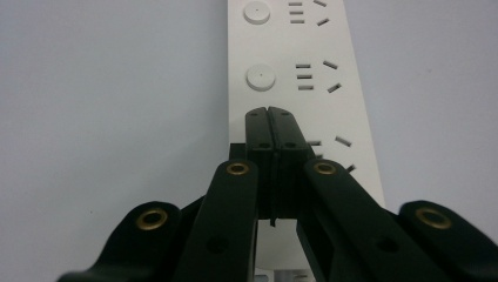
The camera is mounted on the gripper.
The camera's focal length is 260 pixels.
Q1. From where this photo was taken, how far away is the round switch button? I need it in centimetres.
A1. 13.0 cm

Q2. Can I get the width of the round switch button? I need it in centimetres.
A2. 1.5 cm

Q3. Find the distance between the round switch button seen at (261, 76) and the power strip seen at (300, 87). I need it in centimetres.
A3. 2.1 cm

